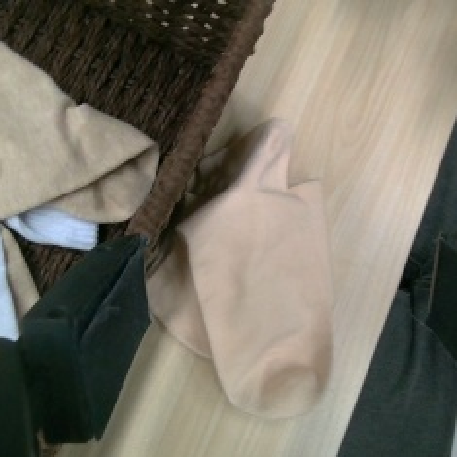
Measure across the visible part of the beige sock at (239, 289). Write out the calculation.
Actual size: about 15.9 cm
Edges: (226, 151), (252, 412)
Size in pixels = sqrt((252 - 226)^2 + (412 - 151)^2) = 262 px
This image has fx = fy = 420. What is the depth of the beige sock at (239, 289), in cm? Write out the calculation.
Distance from the camera = focal length * actual size / size in pixels = 420 * 15.9 / 262 = 25.5 cm
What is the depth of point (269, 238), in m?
0.239
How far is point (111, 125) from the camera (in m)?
0.224
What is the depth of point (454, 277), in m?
0.089
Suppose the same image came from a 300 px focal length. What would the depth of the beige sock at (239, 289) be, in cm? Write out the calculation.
Distance from the camera = focal length * actual size / size in pixels = 300 * 15.9 / 262 = 18.2 cm
